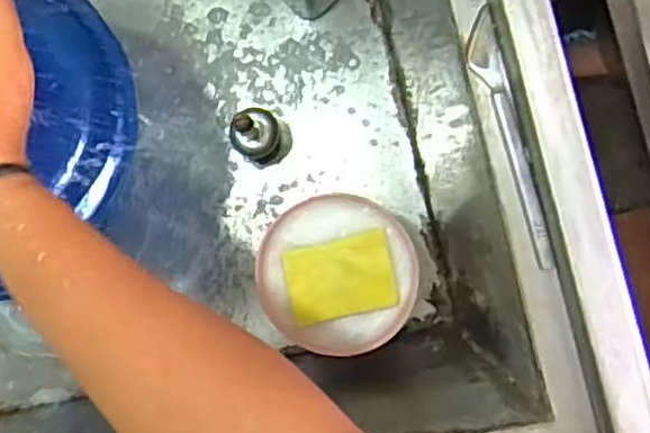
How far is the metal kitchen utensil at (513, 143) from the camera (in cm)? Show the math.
Opposite edges: (475, 14), (543, 269)
Actual size ~ 16.6 cm
Apparent size = sqrt((543 - 475)**2 + (269 - 14)**2) = 264 px
Focal length ~ 720 px
Depth = focal length * actual size / apparent size = 720 * 16.6 / 264 = 45.3 cm
